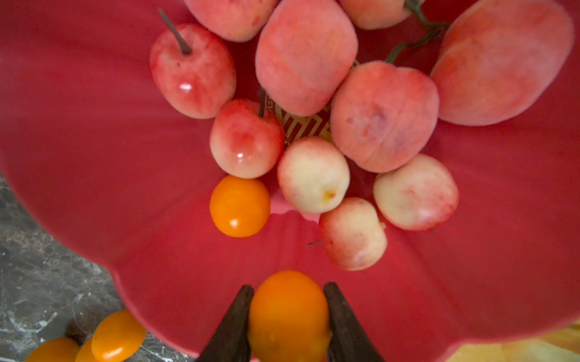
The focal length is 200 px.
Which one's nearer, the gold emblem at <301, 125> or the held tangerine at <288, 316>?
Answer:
held tangerine
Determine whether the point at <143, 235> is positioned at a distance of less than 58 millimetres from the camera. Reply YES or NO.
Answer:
NO
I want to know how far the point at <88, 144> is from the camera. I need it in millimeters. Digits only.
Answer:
94
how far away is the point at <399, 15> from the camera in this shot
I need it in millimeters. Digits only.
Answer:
80
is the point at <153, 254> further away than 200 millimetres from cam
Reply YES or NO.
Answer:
NO
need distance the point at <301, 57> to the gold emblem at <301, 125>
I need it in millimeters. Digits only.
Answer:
44
